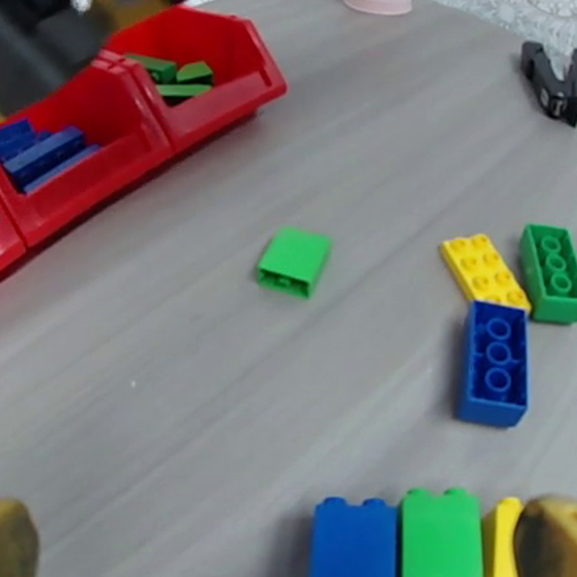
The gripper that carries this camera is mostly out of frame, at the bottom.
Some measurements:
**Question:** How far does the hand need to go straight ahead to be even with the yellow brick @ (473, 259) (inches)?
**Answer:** 8.8 in forward.

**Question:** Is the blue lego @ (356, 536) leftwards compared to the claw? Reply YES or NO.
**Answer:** NO

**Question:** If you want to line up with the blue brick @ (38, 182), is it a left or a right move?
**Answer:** Left, I think.

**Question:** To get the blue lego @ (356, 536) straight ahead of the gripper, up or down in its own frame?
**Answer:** It's down in the gripper's frame.

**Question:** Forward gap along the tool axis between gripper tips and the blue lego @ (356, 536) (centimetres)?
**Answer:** The blue lego @ (356, 536) is 6.4 cm ahead.

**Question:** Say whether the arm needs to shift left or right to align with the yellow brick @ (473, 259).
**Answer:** The yellow brick @ (473, 259)? right.

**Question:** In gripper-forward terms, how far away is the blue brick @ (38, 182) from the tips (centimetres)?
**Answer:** Approximately 27.4 cm.

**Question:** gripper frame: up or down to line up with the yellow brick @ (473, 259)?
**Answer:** It's down.

